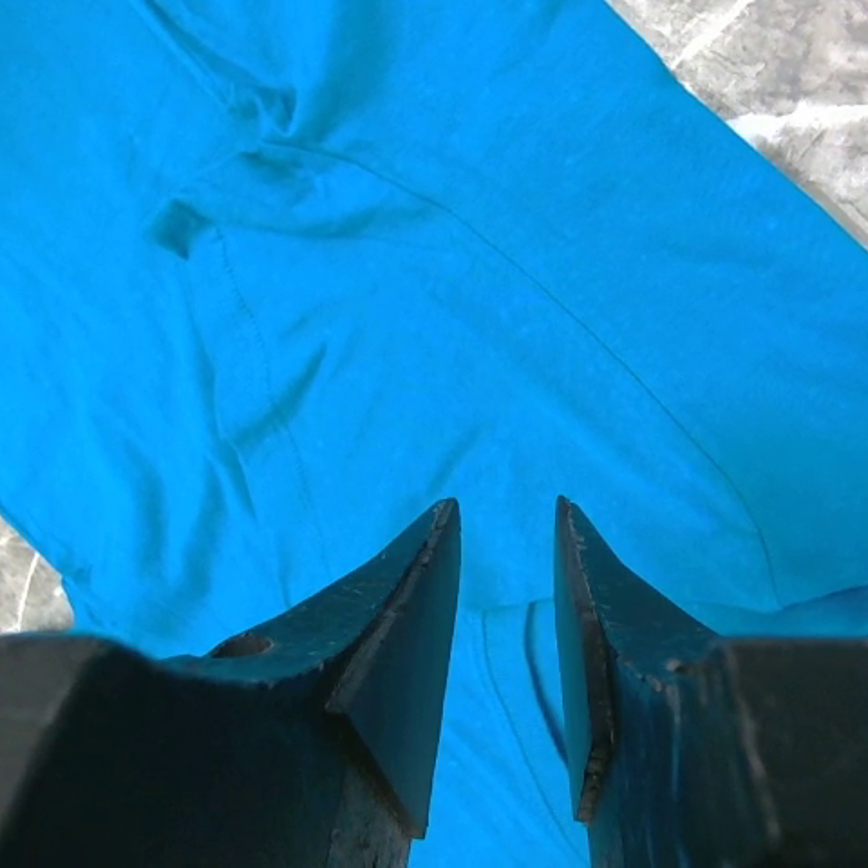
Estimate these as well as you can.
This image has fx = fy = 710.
1. What advance is still needed to bring the fingertips level with the cloth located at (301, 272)? A rough figure will do.
11 centimetres.
2. teleop check: sideways distance from claw to the cloth? A rough figure will do.
Left 7 centimetres.
